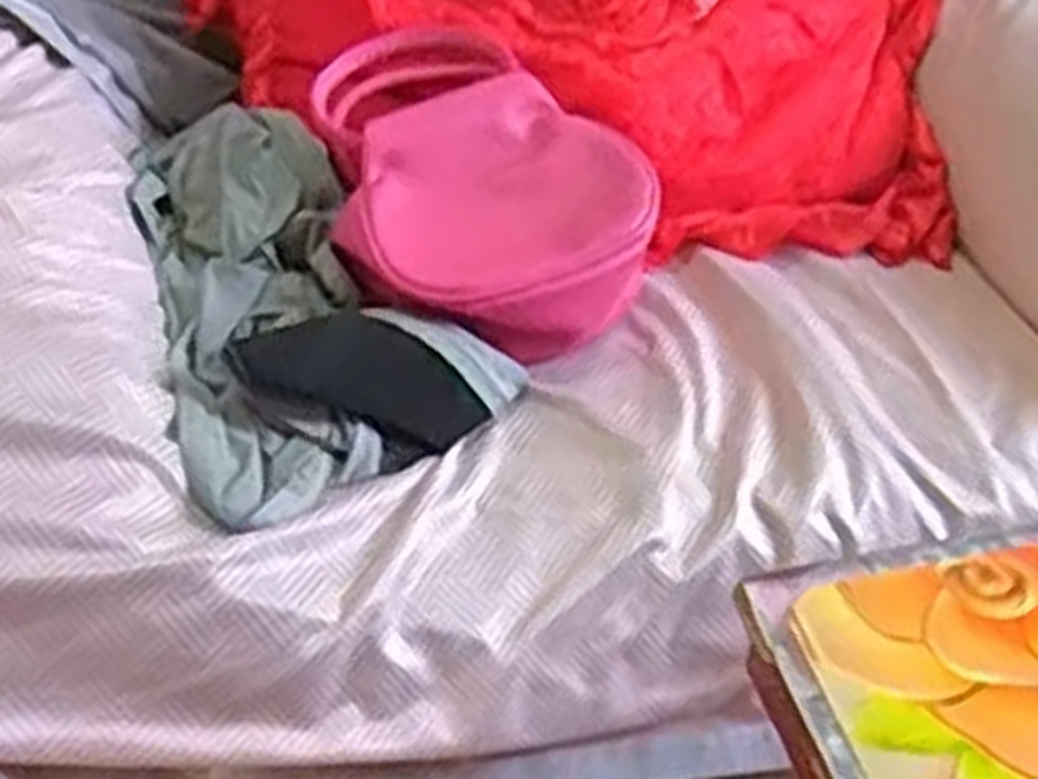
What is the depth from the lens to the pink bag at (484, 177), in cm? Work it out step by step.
Opposite edges: (338, 216), (659, 214)
True size parallel to the image plane ≈ 20.9 cm
Apparent size = sqrt((659 - 338)^2 + (216 - 214)^2) = 321 px
Focal length ≈ 1420 px
Distance from the camera = focal length * true size / apparent size = 1420 * 20.9 / 321 = 92.5 cm
